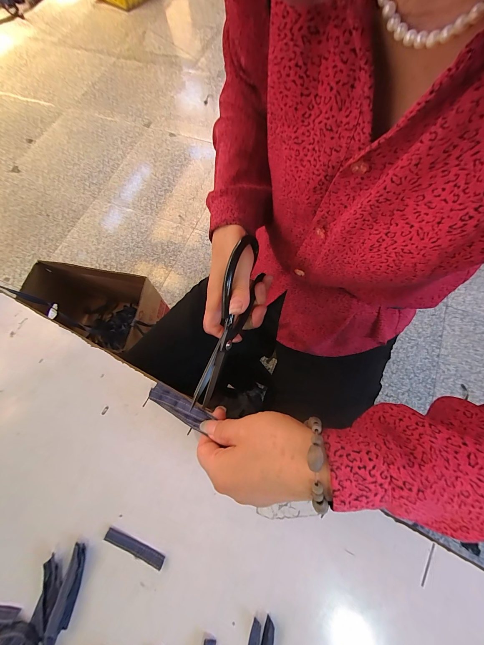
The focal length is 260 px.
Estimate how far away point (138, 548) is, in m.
0.233
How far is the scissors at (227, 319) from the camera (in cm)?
29.1
